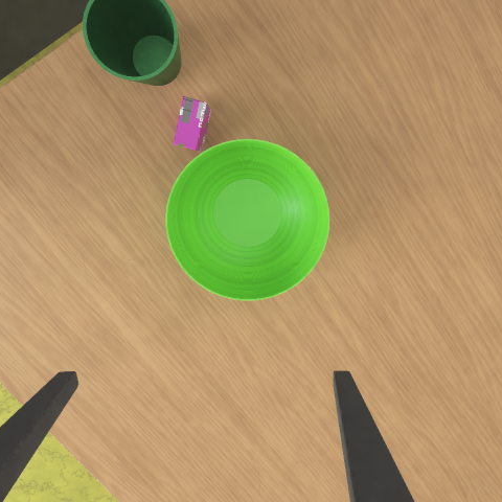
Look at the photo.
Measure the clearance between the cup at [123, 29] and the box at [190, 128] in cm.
2.3cm

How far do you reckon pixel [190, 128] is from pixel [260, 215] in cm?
14.0cm

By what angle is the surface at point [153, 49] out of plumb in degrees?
90 degrees

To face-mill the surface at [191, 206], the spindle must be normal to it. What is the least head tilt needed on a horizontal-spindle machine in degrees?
43 degrees

